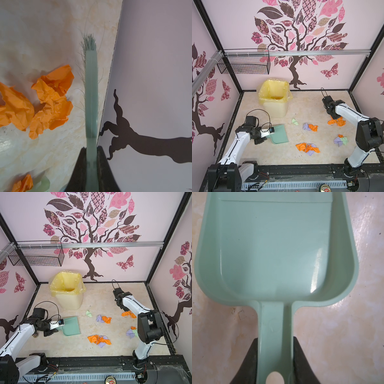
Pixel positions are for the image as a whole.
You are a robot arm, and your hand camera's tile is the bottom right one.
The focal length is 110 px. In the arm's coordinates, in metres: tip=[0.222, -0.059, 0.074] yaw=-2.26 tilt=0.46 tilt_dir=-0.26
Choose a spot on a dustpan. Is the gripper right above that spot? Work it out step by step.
Dustpan: pixel (274, 247)
Spot straight below the gripper: (272, 345)
Error right in the image ≈ -0.004 m
Error up in the image ≈ 0.088 m
Image right, in the arm's axes = (cos(yaw), sin(yaw)) = (cos(-2.26), sin(-2.26)) = (-0.636, -0.772)
Image up, in the arm's axes = (-sin(yaw), cos(yaw)) = (0.772, -0.636)
Move = error right × image right + error up × image up = -0.004 × (-0.636, -0.772) + 0.088 × (0.772, -0.636) = (0.070, -0.053) m
Goal = tip + move = (0.222, -0.059) + (0.070, -0.053) = (0.292, -0.112) m
Length of the move = √(0.070² + (-0.053)²) = 0.088 m
Lined up (within 0.02 m)? 0.088 ≥ 0.02, so no
